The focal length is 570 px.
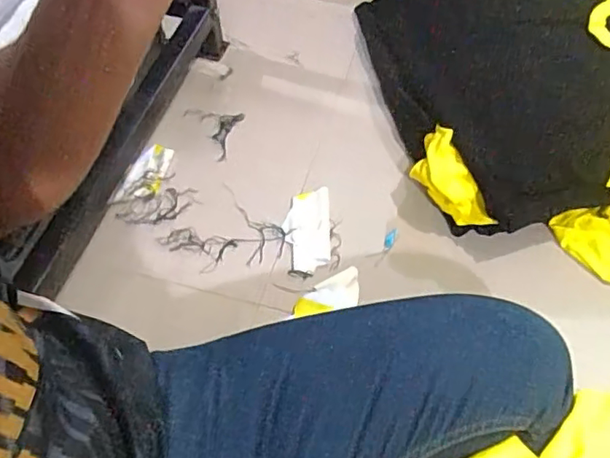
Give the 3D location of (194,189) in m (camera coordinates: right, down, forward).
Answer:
(-0.156, -0.055, 0.808)

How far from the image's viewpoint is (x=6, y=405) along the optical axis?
10.97 inches

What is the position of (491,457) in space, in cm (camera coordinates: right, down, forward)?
(15.6, 19.1, 47.4)

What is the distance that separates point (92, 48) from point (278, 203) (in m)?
0.472

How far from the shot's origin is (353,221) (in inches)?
31.21

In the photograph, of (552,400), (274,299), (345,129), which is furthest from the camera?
(345,129)

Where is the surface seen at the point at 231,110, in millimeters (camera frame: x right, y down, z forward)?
(-118, -190, 916)

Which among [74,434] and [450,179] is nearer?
[74,434]

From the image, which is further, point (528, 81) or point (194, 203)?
point (528, 81)

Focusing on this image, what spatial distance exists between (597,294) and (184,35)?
0.724 meters

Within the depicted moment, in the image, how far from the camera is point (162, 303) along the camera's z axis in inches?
28.41

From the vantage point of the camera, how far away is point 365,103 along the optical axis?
3.002 ft

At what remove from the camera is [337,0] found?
3.532ft

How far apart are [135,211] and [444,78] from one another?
0.551 m

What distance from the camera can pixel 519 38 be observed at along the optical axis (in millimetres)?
930

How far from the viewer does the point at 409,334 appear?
0.536 metres

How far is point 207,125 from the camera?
0.891 metres

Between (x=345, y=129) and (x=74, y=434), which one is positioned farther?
(x=345, y=129)

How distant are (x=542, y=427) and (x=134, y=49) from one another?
0.431 metres

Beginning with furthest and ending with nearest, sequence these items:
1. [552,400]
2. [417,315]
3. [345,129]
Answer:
[345,129] → [417,315] → [552,400]

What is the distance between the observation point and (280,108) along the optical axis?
0.909m

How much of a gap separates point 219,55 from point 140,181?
0.288 m

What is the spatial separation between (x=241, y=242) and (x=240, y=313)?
10.1cm
